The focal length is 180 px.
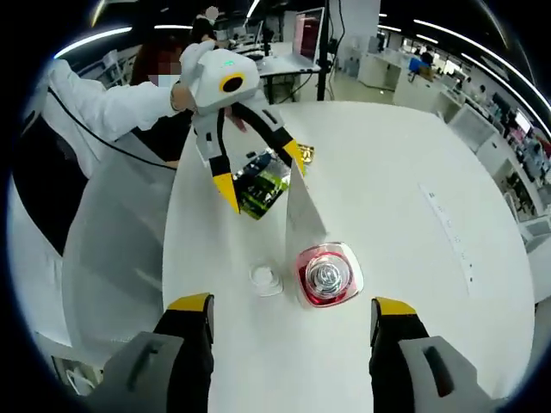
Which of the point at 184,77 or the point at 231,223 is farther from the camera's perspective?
the point at 231,223

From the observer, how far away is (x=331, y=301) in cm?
9.4

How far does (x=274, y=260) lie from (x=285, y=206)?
103mm

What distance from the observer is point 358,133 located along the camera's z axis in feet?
1.518

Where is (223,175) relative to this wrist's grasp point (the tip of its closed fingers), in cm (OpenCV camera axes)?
(-8.1, -9.9, 6.0)

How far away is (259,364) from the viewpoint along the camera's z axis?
0.622 feet

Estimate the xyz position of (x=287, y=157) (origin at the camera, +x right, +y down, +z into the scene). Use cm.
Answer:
(0.1, -7.1, 21.7)

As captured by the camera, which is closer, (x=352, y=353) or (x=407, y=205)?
(x=352, y=353)

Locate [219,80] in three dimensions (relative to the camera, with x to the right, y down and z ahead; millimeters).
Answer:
(-65, -129, 131)

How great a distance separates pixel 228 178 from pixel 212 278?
16.6 cm

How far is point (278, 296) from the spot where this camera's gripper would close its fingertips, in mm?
137

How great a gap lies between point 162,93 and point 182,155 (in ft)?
0.849

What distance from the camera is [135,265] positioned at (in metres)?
0.231

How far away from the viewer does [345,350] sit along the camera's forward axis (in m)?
0.197

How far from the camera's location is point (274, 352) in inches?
7.90

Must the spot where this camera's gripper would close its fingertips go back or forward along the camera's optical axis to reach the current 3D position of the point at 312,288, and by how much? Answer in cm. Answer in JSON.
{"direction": "back", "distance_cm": 2.6}

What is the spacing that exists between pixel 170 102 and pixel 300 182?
25.7 centimetres

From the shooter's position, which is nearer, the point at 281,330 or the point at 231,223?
the point at 281,330

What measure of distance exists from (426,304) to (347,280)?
268 mm

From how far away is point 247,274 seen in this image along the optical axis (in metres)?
0.265

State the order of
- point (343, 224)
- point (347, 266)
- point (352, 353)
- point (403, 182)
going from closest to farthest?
point (347, 266) → point (352, 353) → point (343, 224) → point (403, 182)

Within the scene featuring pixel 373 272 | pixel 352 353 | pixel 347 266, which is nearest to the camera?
pixel 347 266

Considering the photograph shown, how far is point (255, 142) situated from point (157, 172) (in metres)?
0.256

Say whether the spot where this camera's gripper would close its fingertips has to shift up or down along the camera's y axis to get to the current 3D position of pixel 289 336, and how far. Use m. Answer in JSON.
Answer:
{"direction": "down", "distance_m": 0.116}

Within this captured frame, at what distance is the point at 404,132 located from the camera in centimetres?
49.3

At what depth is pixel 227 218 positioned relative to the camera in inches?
12.52

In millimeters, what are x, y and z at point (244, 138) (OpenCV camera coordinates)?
(-113, -207, 451)
